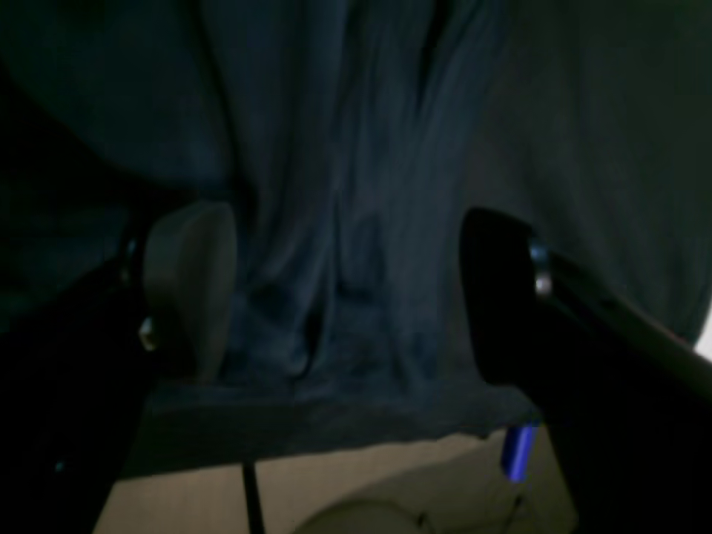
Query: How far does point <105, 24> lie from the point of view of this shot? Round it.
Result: 5 inches
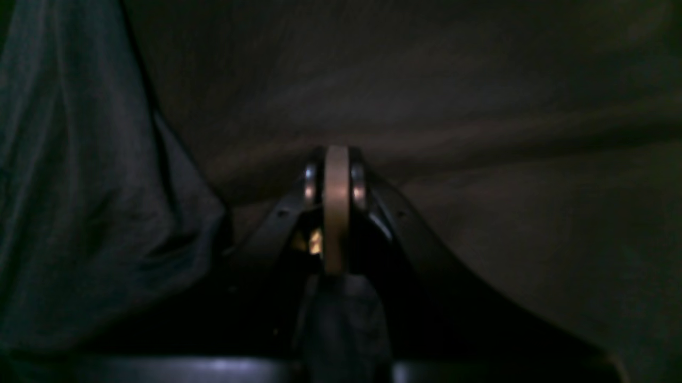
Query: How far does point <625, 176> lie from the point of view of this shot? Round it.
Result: 6 inches
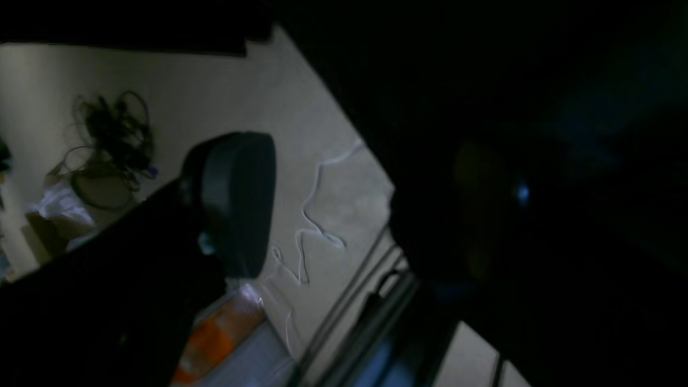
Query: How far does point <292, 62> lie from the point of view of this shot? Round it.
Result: 41 inches
